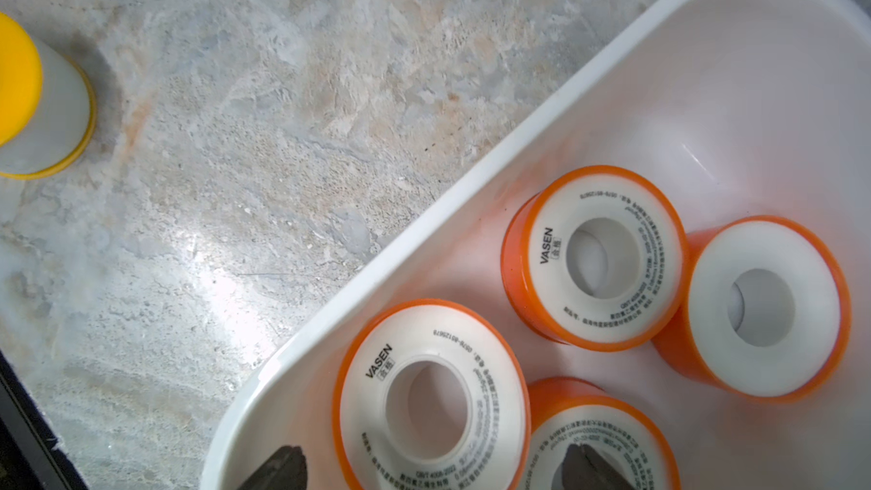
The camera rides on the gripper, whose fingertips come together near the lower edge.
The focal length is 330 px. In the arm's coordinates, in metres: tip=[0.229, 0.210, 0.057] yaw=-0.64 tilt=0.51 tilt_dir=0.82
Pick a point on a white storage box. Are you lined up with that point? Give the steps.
White storage box: at (732, 98)
Going straight down, the gripper lands at: (423, 407)
Error right in the picture ≈ 0.124 m
Error up in the picture ≈ 0.123 m
Picture right, in the arm's axes = (cos(yaw), sin(yaw)) = (cos(-0.64), sin(-0.64)) = (0.802, -0.597)
Picture up, in the arm's axes = (-sin(yaw), cos(yaw)) = (0.597, 0.802)
Move = error right × picture right + error up × picture up = 0.124 × (0.802, -0.597) + 0.123 × (0.597, 0.802) = (0.173, 0.025) m
Target = tip + move = (0.229, 0.210) + (0.173, 0.025) = (0.402, 0.235) m
Length of the move = √(0.173² + 0.025²) = 0.175 m
Lined up (within 0.02 m)? 0.175 ≥ 0.02, so no
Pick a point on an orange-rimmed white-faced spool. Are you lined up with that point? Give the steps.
Orange-rimmed white-faced spool: at (438, 379)
Going straight down, the gripper lands at: (423, 407)
Error right in the picture ≈ 0.006 m
Error up in the picture ≈ 0.012 m
Picture right, in the arm's axes = (cos(yaw), sin(yaw)) = (cos(-0.64), sin(-0.64)) = (0.802, -0.597)
Picture up, in the arm's axes = (-sin(yaw), cos(yaw)) = (0.597, 0.802)
Move = error right × picture right + error up × picture up = 0.006 × (0.802, -0.597) + 0.012 × (0.597, 0.802) = (0.012, 0.006) m
Target = tip + move = (0.229, 0.210) + (0.012, 0.006) = (0.241, 0.216) m
Length of the move = √(0.012² + 0.006²) = 0.013 m
Lined up (within 0.02 m)? 0.013 < 0.02, so yes
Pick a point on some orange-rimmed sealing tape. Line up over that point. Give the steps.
Orange-rimmed sealing tape: at (603, 203)
Going straight down, the gripper lands at: (423, 407)
Error right in the picture ≈ 0.070 m
Error up in the picture ≈ 0.081 m
Picture right, in the arm's axes = (cos(yaw), sin(yaw)) = (cos(-0.64), sin(-0.64)) = (0.802, -0.597)
Picture up, in the arm's axes = (-sin(yaw), cos(yaw)) = (0.597, 0.802)
Move = error right × picture right + error up × picture up = 0.070 × (0.802, -0.597) + 0.081 × (0.597, 0.802) = (0.104, 0.023) m
Target = tip + move = (0.229, 0.210) + (0.104, 0.023) = (0.333, 0.233) m
Length of the move = √(0.104² + 0.023²) = 0.107 m
Lined up before moving (within 0.02 m)? 0.107 ≥ 0.02, so no
